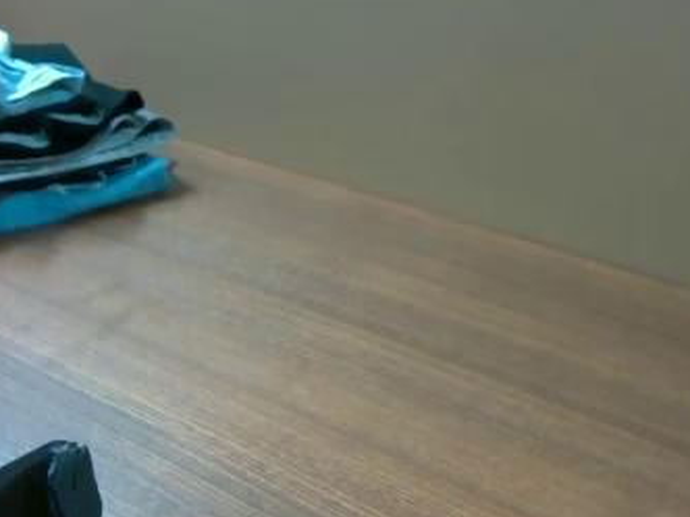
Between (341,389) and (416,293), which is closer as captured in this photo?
(341,389)

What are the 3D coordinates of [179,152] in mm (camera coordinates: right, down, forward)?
(-182, -119, 770)

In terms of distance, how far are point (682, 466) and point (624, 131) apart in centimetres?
28.9

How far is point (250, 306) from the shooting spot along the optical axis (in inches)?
19.45

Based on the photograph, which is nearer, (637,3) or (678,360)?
(678,360)

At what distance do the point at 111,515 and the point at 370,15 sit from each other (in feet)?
1.577

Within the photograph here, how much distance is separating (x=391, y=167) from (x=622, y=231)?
9.16 inches

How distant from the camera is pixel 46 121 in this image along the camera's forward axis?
22.67 inches

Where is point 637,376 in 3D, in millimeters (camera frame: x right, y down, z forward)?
(200, 81, 447)

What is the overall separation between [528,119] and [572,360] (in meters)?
0.233

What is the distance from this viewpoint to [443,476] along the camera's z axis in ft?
1.169

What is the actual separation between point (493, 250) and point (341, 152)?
0.198m

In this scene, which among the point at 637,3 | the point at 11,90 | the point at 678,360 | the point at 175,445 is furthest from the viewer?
the point at 11,90

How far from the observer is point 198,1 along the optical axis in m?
0.724

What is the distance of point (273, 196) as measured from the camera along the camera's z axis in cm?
68.1

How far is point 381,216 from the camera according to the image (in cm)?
65.4

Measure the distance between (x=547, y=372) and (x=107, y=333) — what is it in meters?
0.290

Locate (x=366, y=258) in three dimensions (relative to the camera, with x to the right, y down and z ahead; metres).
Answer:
(0.020, 0.000, 0.574)

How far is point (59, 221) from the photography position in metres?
0.591

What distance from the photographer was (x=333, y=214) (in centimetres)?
65.0

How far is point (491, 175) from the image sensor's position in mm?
626

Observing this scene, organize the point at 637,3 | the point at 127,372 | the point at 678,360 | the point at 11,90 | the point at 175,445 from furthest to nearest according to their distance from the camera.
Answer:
1. the point at 11,90
2. the point at 637,3
3. the point at 678,360
4. the point at 127,372
5. the point at 175,445
